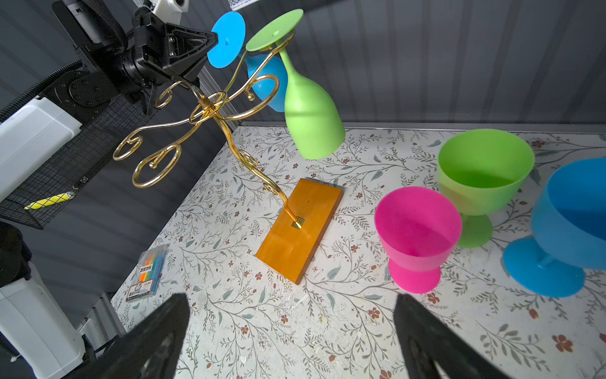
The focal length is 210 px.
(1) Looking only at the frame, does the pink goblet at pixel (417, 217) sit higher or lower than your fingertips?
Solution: Higher.
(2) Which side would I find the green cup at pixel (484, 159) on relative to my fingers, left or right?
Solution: Right.
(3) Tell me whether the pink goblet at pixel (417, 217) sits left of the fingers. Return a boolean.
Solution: False
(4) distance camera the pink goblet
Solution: Approximately 284 mm.
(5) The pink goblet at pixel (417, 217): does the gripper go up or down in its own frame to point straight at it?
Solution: Down.
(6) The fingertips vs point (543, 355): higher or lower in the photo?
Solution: Higher.
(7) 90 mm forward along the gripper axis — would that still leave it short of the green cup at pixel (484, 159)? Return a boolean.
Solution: True
